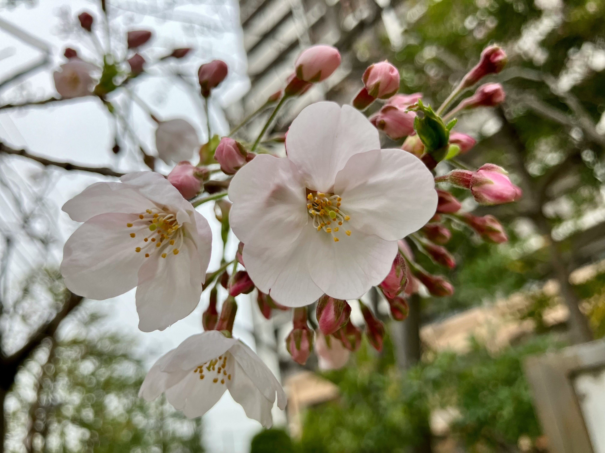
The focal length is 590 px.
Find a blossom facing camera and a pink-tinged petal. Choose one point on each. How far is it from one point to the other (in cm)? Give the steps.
Blossom facing camera: pixel (328, 207), depth ≈ 10.6 cm
Pink-tinged petal: pixel (387, 192), depth ≈ 10.0 cm
Difference across the image ≈ 1.0 cm
Depth difference = 10.6 − 10.0 = 0.6 cm
Straight-line distance = √(difference across the image² + depth difference²) = √(1.0² + 0.6²) = 1.2 cm
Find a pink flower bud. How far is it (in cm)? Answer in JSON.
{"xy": [300, 337], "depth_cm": 12.4}
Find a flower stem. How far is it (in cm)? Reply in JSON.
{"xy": [268, 122], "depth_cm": 11.8}
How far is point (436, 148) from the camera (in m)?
0.105
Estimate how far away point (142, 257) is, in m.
0.115
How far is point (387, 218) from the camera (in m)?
0.099
